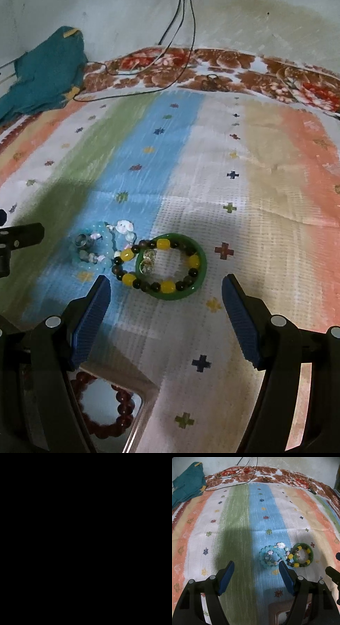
Operator: From this vantage point, how far off is the striped cloth seen at [236, 529]?
1: 114mm 2: 234mm 3: 56mm 4: 481mm
Robot: 2: 234mm
Operator: For this image, determine the depth of the pale flower charm seen at [281, 545].
1: 441mm 2: 209mm 3: 99mm
Robot: 2: 209mm
Operator: Looking at this photo, what's the depth of the spot at [266, 535]?
1: 228mm 2: 491mm
Robot: 1: 228mm
Operator: Measure how far the striped cloth seen at [236, 529] and the pale flower charm seen at [281, 545] are from each other.
1: 282mm 2: 140mm
Robot: 2: 140mm
